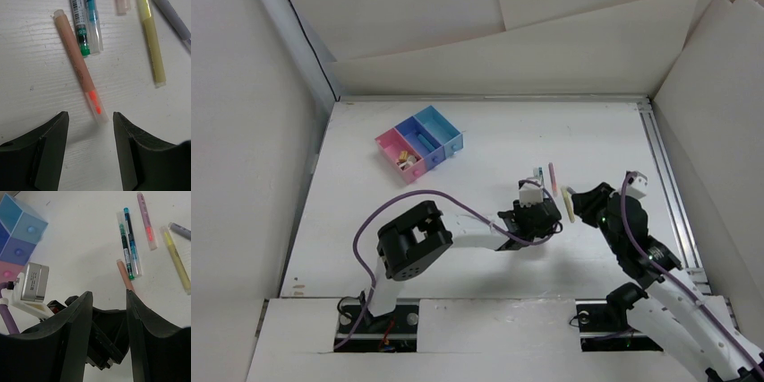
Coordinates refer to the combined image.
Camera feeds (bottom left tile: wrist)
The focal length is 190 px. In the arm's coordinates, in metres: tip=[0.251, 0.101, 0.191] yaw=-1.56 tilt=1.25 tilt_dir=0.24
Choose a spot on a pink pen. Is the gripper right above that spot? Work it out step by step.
Pink pen: at (145, 219)
Spot straight below the gripper: (176, 310)
Offset right in the image ≈ -0.033 m
Offset up in the image ≈ 0.160 m
Image right, in the arm's axes = (cos(yaw), sin(yaw)) = (cos(-1.56), sin(-1.56)) = (0.011, -1.000)
Image up, in the arm's axes = (-sin(yaw), cos(yaw)) = (1.000, 0.011)
Move = offset right · image right + offset up · image up = -0.033 · (0.011, -1.000) + 0.160 · (1.000, 0.011) = (0.160, 0.035) m
Target = tip + move = (0.251, 0.101) + (0.160, 0.035) = (0.411, 0.136) m
Distance to move = √(0.160² + 0.035²) = 0.164 m
Lined up (within 0.02 m)? 0.164 ≥ 0.02, so no
